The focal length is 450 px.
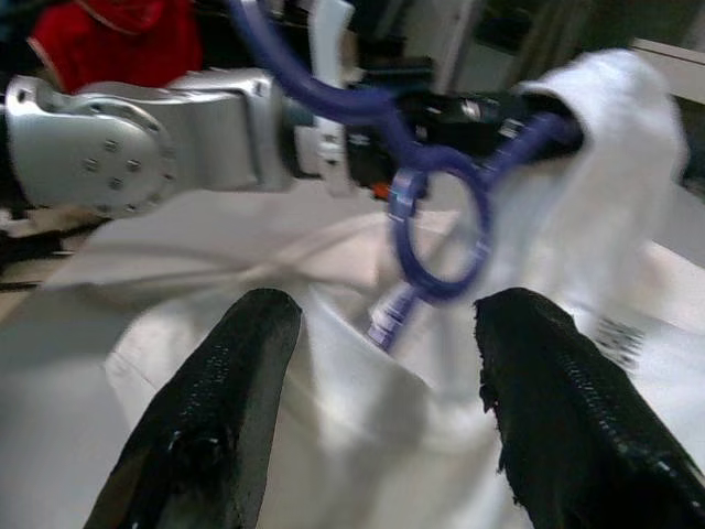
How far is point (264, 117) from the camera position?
19.9 centimetres

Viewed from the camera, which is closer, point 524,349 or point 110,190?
point 524,349

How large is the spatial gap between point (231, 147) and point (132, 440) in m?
0.167

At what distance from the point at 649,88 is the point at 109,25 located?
986mm

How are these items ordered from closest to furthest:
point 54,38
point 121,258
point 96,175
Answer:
point 96,175, point 121,258, point 54,38

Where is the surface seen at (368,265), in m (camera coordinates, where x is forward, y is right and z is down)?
(0.358, 0.013, 0.004)

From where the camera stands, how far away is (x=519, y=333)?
0.080 m

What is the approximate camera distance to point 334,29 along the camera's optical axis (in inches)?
6.16

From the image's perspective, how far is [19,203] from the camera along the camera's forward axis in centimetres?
20.0

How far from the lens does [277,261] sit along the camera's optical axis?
338mm

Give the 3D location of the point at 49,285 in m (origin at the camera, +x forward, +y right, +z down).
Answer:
(0.271, -0.185, 0.016)

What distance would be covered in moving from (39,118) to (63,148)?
0.013 m

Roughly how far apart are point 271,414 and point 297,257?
0.901ft

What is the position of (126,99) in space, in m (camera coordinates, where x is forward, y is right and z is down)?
(0.186, -0.095, -0.067)

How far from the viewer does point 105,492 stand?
0.055 meters

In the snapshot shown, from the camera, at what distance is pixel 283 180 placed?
0.219 metres

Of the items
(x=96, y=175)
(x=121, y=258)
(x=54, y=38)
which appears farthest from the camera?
(x=54, y=38)

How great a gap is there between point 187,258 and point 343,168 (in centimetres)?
16.7

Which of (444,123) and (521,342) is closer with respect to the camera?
(521,342)

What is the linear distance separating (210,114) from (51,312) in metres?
0.154

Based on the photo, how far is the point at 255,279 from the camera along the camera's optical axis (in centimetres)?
31.4

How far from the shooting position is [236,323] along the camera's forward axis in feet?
0.263

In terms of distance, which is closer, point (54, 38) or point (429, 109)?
point (429, 109)
